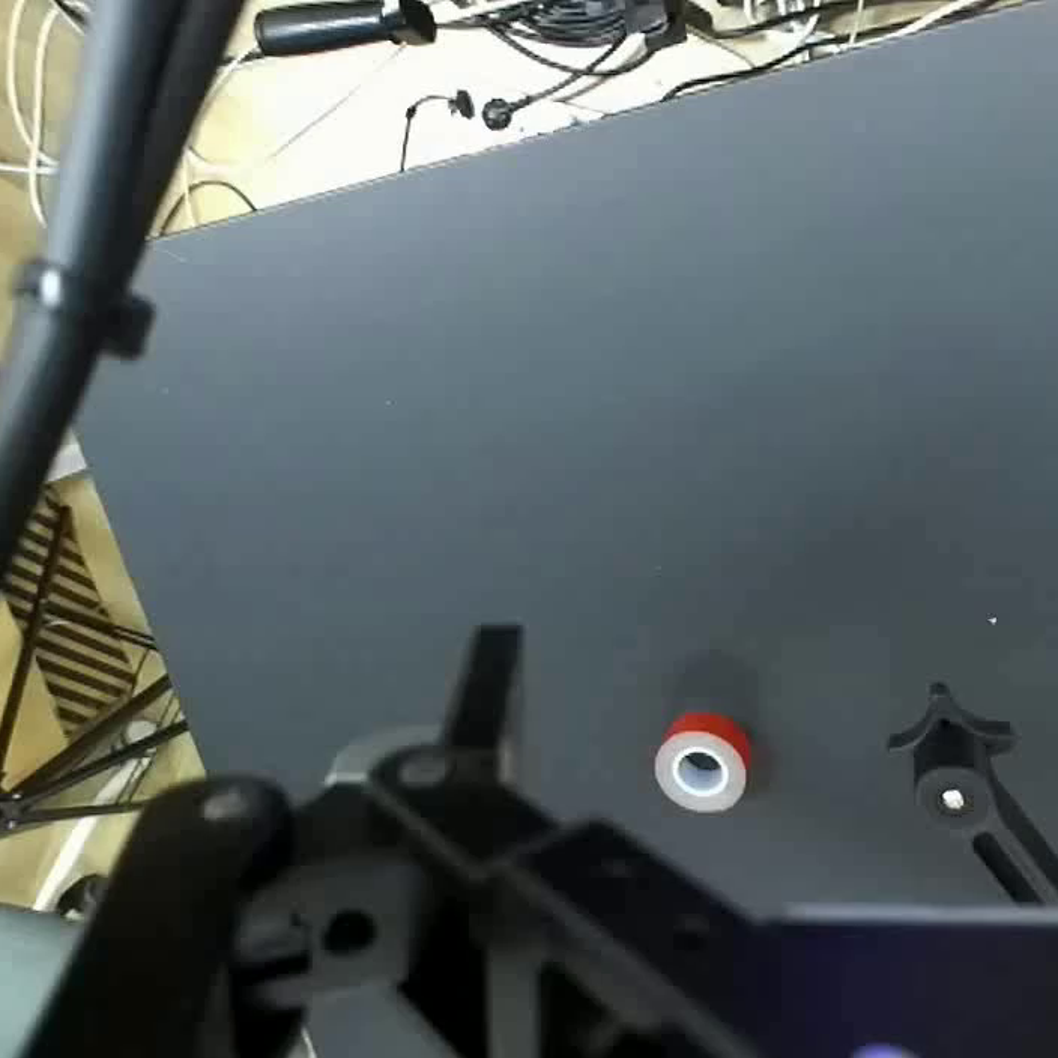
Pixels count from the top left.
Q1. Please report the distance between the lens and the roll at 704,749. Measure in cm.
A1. The roll at 704,749 sits about 61.8 cm away.

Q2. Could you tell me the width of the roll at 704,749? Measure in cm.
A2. 5.2 cm, roughly.

